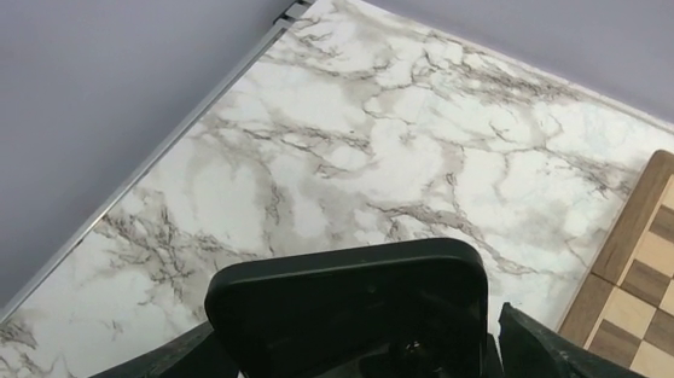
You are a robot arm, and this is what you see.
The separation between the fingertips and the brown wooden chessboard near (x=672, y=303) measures 30.4 centimeters.
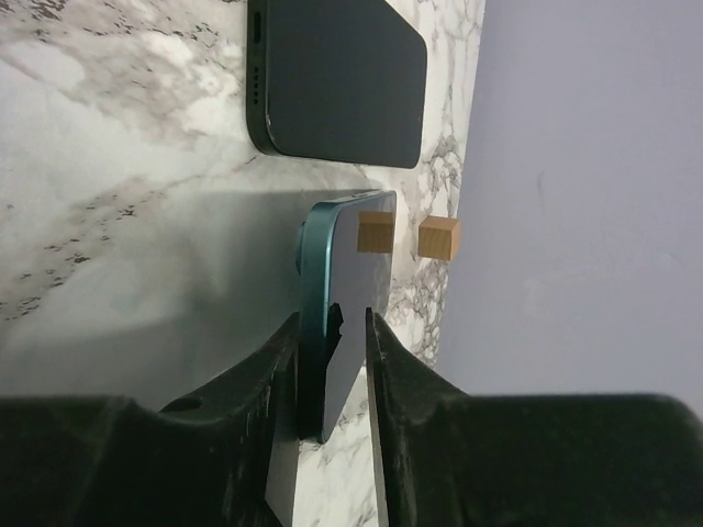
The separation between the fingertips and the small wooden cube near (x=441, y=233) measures 18.3 centimeters.
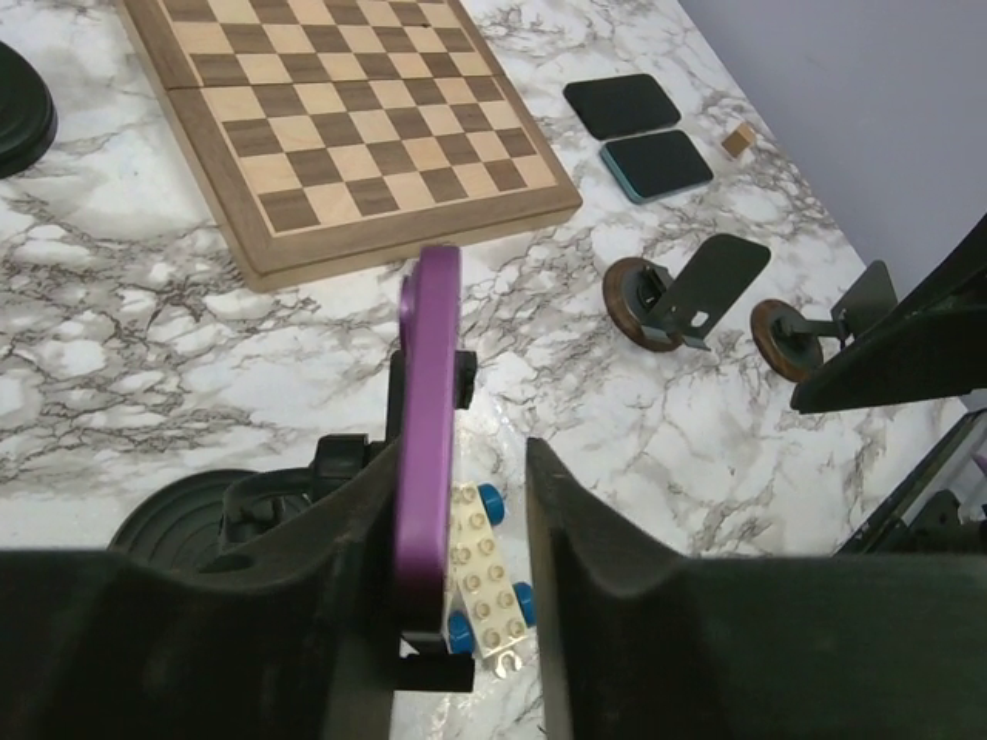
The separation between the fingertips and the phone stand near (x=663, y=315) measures 37.4 centimeters.
